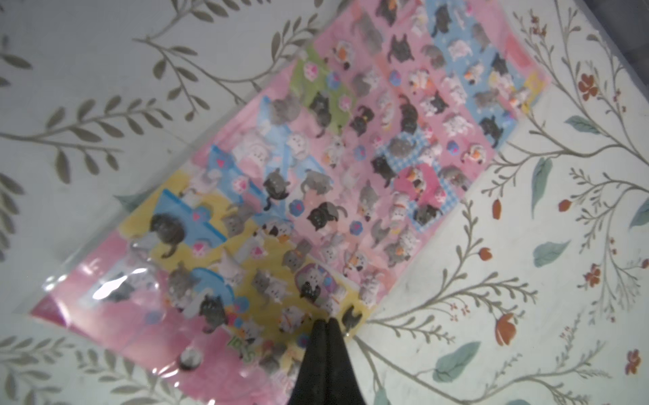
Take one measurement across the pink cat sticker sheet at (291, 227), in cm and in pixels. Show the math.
True span ≈ 21.9 cm
Opposite edges: (145, 367), (506, 23)
Apparent span = √((506 − 145)² + (367 − 23)²) = 499 px
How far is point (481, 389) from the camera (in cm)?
11.9
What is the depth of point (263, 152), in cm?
9.0
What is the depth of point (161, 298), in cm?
8.2
